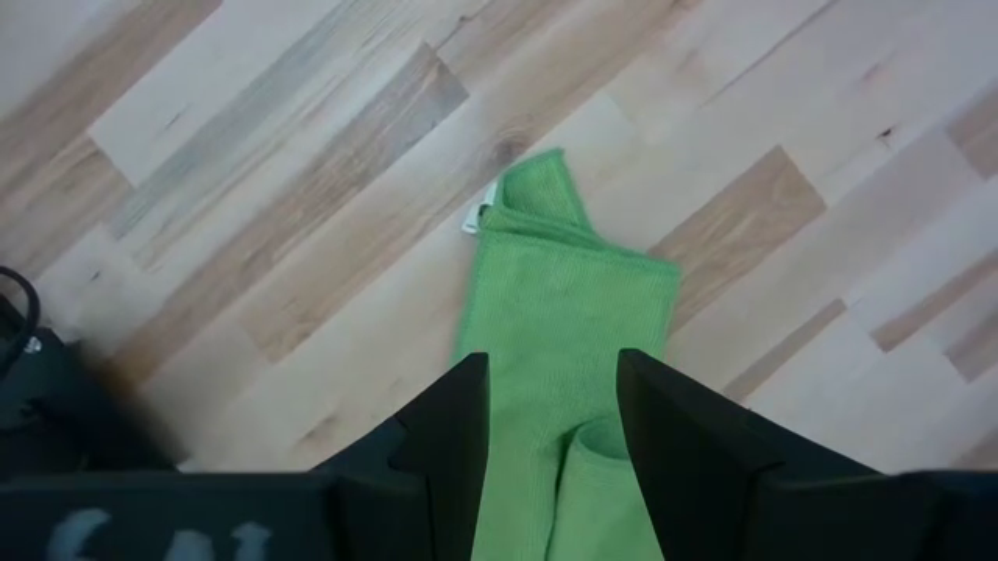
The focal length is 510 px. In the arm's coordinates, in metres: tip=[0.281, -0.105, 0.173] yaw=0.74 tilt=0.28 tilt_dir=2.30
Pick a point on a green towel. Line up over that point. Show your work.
Green towel: pixel (565, 326)
Spot straight below the gripper: (522, 301)
Gap right in the picture ≈ 0.023 m
Gap up in the picture ≈ -0.015 m
Picture right, in the arm's axes = (cos(yaw), sin(yaw)) = (cos(0.74), sin(0.74)) = (0.738, 0.674)
Picture up, in the arm's axes = (-sin(yaw), cos(yaw)) = (-0.674, 0.738)
Move = gap right × picture right + gap up × picture up = 0.023 × (0.738, 0.674) + (-0.015) × (-0.674, 0.738) = (0.027, 0.004) m
New position = tip + move = (0.281, -0.105) + (0.027, 0.004) = (0.308, -0.101) m
Distance to move = √(0.027² + 0.004²) = 0.027 m
Lined up before the move (within 0.02 m)? 0.027 ≥ 0.02, so no
